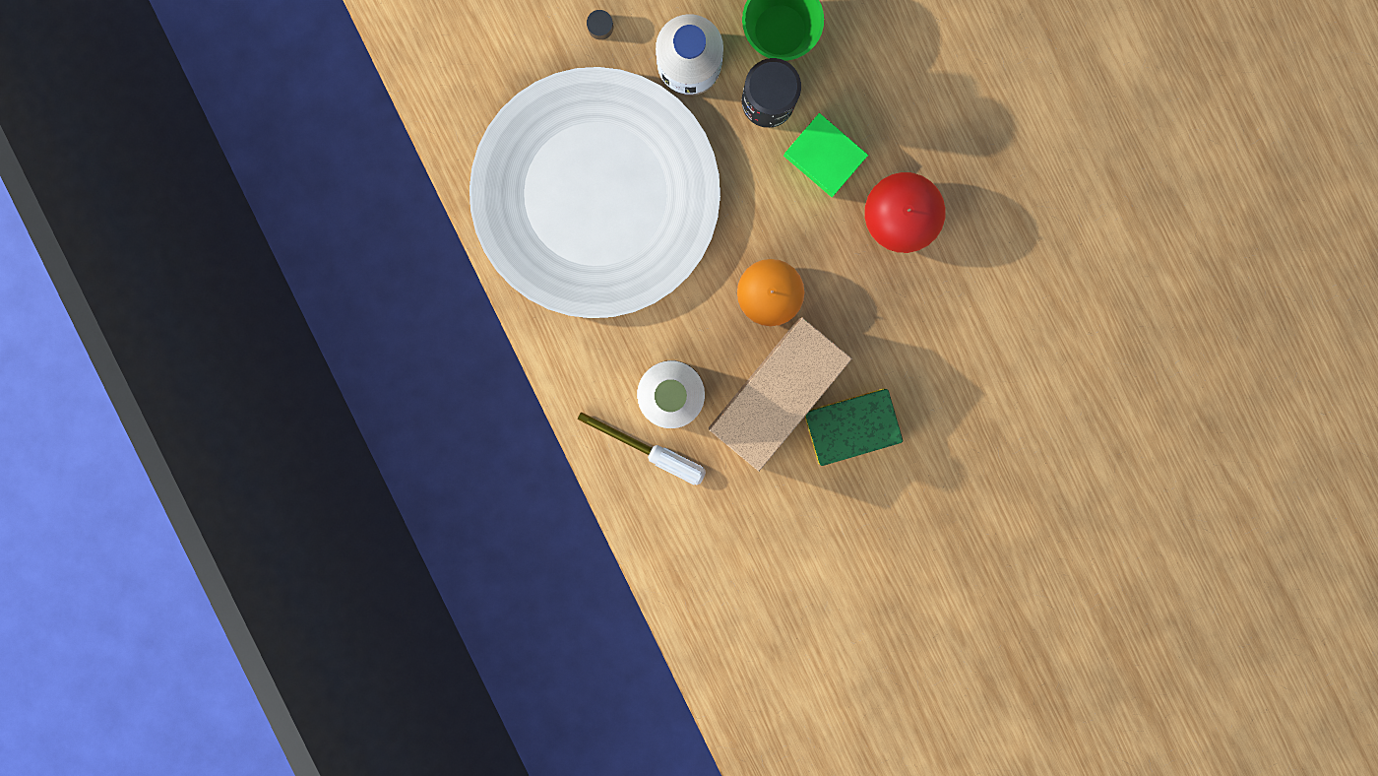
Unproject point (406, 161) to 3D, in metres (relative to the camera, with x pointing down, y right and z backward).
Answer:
(-0.314, -0.394, -3.167)

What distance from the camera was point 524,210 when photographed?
2.26 m

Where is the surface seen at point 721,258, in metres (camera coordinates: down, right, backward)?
(-0.129, 0.033, -2.265)

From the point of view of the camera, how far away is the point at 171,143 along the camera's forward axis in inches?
110.48

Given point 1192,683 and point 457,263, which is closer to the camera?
point 1192,683

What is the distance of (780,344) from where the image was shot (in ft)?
7.20

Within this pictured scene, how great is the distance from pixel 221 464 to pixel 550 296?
362mm

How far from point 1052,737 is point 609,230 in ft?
2.20

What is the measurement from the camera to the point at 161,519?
3.18 metres

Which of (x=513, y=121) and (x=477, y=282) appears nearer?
(x=513, y=121)

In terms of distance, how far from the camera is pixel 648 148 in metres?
2.26

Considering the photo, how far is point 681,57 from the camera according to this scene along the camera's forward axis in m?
2.12

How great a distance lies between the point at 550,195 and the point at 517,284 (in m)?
0.10

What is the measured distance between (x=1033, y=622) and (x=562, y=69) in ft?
2.37

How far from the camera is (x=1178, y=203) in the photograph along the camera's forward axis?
226.4 cm

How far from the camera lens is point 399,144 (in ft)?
10.39
